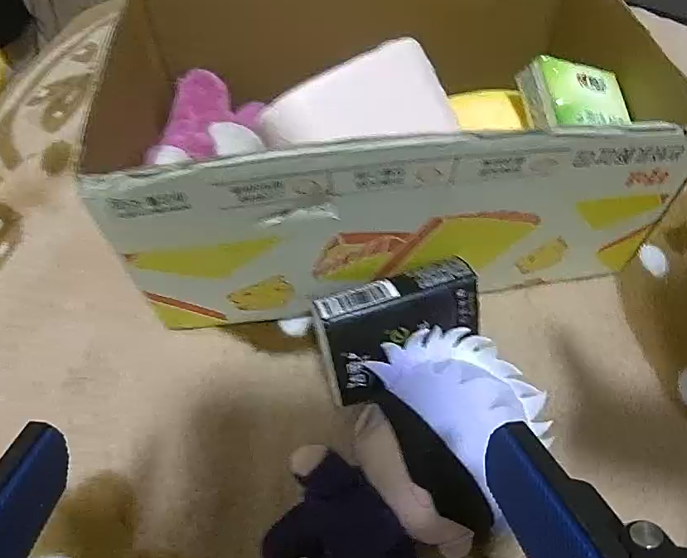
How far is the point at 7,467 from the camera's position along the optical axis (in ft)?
0.248

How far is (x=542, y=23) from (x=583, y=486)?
0.276 meters

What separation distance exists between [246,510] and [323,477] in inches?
1.83

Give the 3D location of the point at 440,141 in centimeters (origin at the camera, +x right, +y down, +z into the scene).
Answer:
(2.9, -4.1, 14.7)

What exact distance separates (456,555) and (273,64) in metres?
0.259

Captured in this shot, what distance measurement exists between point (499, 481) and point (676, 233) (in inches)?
9.60

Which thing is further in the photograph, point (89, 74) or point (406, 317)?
point (89, 74)

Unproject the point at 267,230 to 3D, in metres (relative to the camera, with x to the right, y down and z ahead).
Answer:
(-0.026, -0.017, 0.175)

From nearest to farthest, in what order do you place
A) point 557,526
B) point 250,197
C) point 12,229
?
point 557,526
point 250,197
point 12,229

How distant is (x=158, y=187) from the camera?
0.145m

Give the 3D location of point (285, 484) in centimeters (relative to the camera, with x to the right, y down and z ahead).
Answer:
(-2.2, 8.4, 19.7)

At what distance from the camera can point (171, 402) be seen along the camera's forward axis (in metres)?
0.215

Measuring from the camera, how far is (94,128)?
159 millimetres

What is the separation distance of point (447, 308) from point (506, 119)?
0.333 feet

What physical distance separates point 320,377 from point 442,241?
0.263ft

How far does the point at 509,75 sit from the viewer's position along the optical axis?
0.300m

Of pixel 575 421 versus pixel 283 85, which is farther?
pixel 283 85

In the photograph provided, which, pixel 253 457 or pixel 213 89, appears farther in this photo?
pixel 213 89

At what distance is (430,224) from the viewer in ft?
0.611

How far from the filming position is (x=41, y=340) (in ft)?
0.752

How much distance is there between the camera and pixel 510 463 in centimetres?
10.0

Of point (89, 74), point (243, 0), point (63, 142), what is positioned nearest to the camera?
point (243, 0)

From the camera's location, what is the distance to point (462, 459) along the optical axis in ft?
0.527
